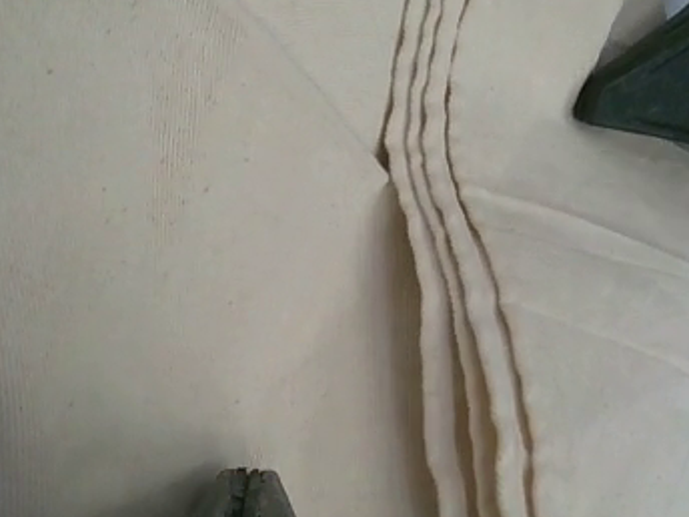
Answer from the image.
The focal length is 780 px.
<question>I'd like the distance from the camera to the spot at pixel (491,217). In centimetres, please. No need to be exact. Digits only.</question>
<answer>21</answer>
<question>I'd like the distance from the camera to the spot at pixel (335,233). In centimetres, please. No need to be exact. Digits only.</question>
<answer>17</answer>
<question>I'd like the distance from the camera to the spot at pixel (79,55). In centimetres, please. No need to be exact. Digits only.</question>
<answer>12</answer>
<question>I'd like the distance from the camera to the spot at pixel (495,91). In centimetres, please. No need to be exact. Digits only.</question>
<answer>22</answer>
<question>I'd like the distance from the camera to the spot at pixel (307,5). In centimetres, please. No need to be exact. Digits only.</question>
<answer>16</answer>
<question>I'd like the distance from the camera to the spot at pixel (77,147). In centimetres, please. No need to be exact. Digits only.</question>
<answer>12</answer>
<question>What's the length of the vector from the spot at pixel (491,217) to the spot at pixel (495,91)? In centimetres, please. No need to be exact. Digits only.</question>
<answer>4</answer>
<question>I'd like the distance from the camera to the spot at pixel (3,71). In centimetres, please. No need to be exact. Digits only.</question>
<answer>11</answer>
